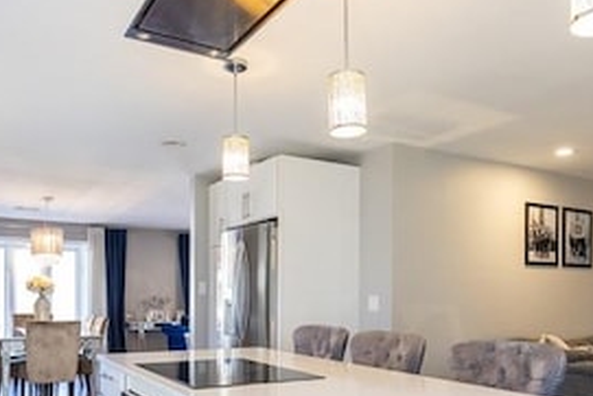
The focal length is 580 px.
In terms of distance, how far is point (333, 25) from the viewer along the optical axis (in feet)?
8.66

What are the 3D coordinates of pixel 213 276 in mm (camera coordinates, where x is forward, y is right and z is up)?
(5393, -794, -772)

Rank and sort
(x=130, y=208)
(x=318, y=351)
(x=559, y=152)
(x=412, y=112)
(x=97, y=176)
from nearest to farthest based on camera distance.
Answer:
(x=318, y=351) → (x=412, y=112) → (x=559, y=152) → (x=97, y=176) → (x=130, y=208)

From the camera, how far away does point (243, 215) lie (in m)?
4.79

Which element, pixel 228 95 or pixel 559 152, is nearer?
pixel 228 95

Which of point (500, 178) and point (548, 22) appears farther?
point (500, 178)

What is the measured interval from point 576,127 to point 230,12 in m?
2.86

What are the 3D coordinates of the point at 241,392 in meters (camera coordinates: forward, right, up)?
(1.78, -0.18, -0.63)

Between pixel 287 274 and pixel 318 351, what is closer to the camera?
pixel 318 351

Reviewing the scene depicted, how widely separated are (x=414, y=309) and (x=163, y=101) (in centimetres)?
242

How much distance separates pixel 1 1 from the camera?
7.94ft

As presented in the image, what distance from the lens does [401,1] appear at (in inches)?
96.2

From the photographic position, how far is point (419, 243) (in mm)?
4568

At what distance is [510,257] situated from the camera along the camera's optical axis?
515 cm

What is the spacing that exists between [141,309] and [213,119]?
20.8 ft

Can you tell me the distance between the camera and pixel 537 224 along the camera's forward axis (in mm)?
5402

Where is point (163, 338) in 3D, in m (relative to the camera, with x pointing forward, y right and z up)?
(9.47, -2.28, -2.41)

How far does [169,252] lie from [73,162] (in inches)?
195

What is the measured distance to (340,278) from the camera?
4568 millimetres

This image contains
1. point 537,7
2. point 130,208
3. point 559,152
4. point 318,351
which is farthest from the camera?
point 130,208

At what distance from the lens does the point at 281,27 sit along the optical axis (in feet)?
8.76

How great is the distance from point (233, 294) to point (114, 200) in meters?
3.06

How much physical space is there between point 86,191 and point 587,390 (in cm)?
538
